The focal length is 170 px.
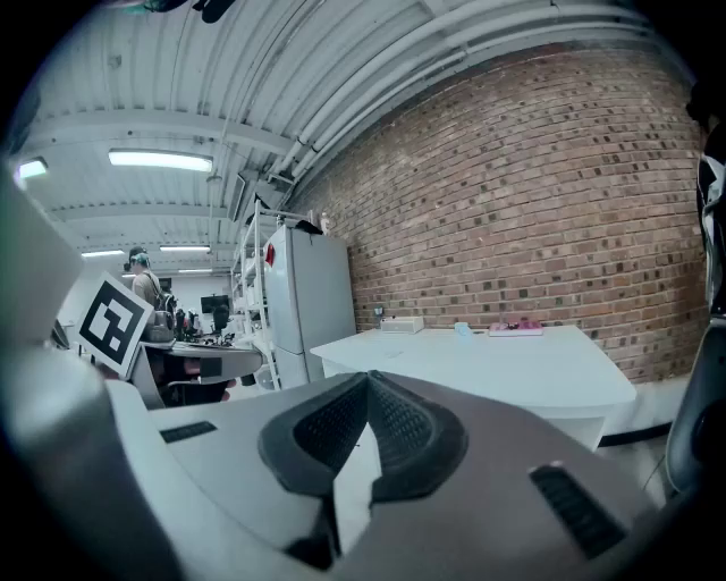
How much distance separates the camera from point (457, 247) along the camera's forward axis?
2.934 feet

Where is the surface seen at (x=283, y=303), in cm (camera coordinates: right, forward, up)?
(-57.7, 108.7, -9.5)

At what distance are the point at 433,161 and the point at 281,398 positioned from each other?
1308 millimetres

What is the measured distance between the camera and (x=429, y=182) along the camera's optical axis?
960 mm

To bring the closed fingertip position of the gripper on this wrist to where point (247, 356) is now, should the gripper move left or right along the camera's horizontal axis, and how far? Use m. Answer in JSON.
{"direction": "left", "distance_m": 0.117}

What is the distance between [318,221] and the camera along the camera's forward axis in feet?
6.02

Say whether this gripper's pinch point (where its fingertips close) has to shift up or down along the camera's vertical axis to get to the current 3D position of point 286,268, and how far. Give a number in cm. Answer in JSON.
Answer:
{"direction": "up", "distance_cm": 18.7}

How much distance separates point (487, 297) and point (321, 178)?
6.643ft

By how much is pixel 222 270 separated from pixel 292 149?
4.25 m

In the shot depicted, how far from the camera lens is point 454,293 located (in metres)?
0.93

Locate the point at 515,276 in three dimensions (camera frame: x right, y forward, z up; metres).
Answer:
(0.732, 0.700, 0.066)

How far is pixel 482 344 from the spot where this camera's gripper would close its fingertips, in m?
0.72

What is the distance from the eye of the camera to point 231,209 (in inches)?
89.57

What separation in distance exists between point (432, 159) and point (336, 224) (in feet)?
3.38

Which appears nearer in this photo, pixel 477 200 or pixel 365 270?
pixel 477 200

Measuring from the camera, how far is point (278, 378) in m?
1.35

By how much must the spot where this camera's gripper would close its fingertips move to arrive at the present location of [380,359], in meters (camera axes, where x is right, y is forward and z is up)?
(0.056, 0.557, -0.229)

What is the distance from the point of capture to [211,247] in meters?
3.30

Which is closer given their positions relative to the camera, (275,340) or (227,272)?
(275,340)

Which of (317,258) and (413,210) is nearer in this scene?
(413,210)

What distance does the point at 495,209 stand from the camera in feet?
2.40

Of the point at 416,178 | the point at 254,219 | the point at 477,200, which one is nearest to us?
the point at 477,200

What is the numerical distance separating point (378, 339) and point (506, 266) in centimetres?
79.3

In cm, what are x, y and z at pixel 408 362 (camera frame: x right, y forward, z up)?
(14.7, 59.0, -26.7)

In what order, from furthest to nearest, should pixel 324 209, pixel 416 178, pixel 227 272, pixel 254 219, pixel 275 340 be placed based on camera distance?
pixel 227 272
pixel 324 209
pixel 254 219
pixel 275 340
pixel 416 178

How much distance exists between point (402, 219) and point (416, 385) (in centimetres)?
118.4

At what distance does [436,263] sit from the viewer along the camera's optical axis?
990 mm
